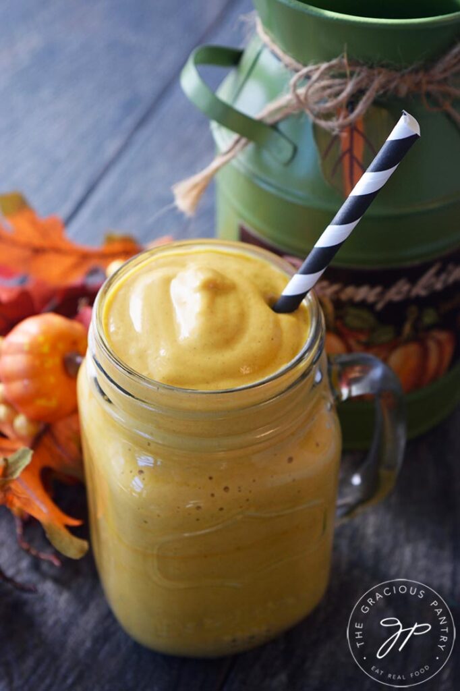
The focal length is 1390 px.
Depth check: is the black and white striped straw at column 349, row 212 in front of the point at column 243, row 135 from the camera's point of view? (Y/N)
Y.
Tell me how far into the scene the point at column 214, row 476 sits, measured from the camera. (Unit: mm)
Its depth is about 430 mm.
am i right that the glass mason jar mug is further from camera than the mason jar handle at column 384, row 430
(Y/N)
N.
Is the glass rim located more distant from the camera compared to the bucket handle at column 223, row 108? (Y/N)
N.
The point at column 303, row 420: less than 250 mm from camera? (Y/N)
N.
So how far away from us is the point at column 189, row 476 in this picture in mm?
Roughly 431 mm.
